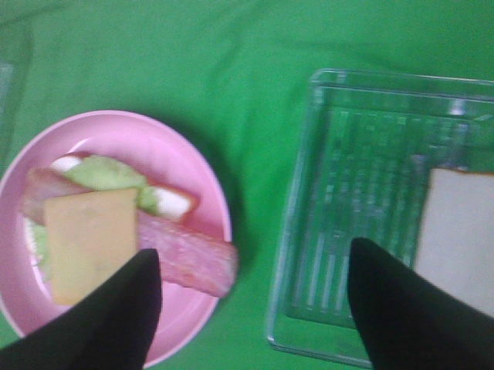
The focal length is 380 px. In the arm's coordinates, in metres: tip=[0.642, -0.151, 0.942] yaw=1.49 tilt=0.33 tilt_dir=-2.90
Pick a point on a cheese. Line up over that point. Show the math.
Cheese: at (91, 227)
Spot straight below the gripper: (267, 195)
Gap right in the image ≈ -0.140 m
Gap up in the image ≈ -0.024 m
Image right, in the arm's axes = (cos(yaw), sin(yaw)) = (cos(1.49), sin(1.49)) = (0.081, 0.997)
Image up, in the arm's axes = (-sin(yaw), cos(yaw)) = (-0.997, 0.081)
Move = gap right * image right + gap up * image up = -0.140 * (0.081, 0.997) + (-0.024) * (-0.997, 0.081) = (0.013, -0.142) m
Goal = tip + move = (0.642, -0.151) + (0.013, -0.142) = (0.655, -0.293) m
Length of the move = sqrt(0.013^2 + (-0.142)^2) = 0.143 m
Lined up before moving (within 0.02 m)? 0.143 >= 0.02, so no
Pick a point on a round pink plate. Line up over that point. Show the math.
Round pink plate: at (131, 138)
Spot straight below the gripper: (267, 195)
Gap right in the image ≈ -0.116 m
Gap up in the image ≈ 0.048 m
Image right, in the arm's axes = (cos(yaw), sin(yaw)) = (cos(1.49), sin(1.49)) = (0.081, 0.997)
Image up, in the arm's axes = (-sin(yaw), cos(yaw)) = (-0.997, 0.081)
Move = gap right * image right + gap up * image up = -0.116 * (0.081, 0.997) + 0.048 * (-0.997, 0.081) = (-0.057, -0.112) m
Goal = tip + move = (0.642, -0.151) + (-0.057, -0.112) = (0.585, -0.263) m
Length of the move = sqrt((-0.057)^2 + (-0.112)^2) = 0.126 m
Lined up before moving (within 0.02 m)? 0.126 >= 0.02, so no
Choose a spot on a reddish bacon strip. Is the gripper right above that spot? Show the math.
Reddish bacon strip: at (197, 261)
Spot straight below the gripper: (267, 195)
Gap right in the image ≈ -0.052 m
Gap up in the image ≈ -0.048 m
Image right, in the arm's axes = (cos(yaw), sin(yaw)) = (cos(1.49), sin(1.49)) = (0.081, 0.997)
Image up, in the arm's axes = (-sin(yaw), cos(yaw)) = (-0.997, 0.081)
Move = gap right * image right + gap up * image up = -0.052 * (0.081, 0.997) + (-0.048) * (-0.997, 0.081) = (0.044, -0.056) m
Goal = tip + move = (0.642, -0.151) + (0.044, -0.056) = (0.686, -0.207) m
Length of the move = sqrt(0.044^2 + (-0.056)^2) = 0.071 m
Lined up (within 0.02 m)? 0.071 >= 0.02, so no
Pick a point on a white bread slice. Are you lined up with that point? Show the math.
White bread slice: at (455, 250)
Spot straight below the gripper: (267, 195)
Gap right in the image ≈ 0.147 m
Gap up in the image ≈ -0.039 m
Image right, in the arm's axes = (cos(yaw), sin(yaw)) = (cos(1.49), sin(1.49)) = (0.081, 0.997)
Image up, in the arm's axes = (-sin(yaw), cos(yaw)) = (-0.997, 0.081)
Move = gap right * image right + gap up * image up = 0.147 * (0.081, 0.997) + (-0.039) * (-0.997, 0.081) = (0.051, 0.143) m
Goal = tip + move = (0.642, -0.151) + (0.051, 0.143) = (0.693, -0.008) m
Length of the move = sqrt(0.051^2 + 0.143^2) = 0.152 m
Lined up (within 0.02 m)? 0.152 >= 0.02, so no
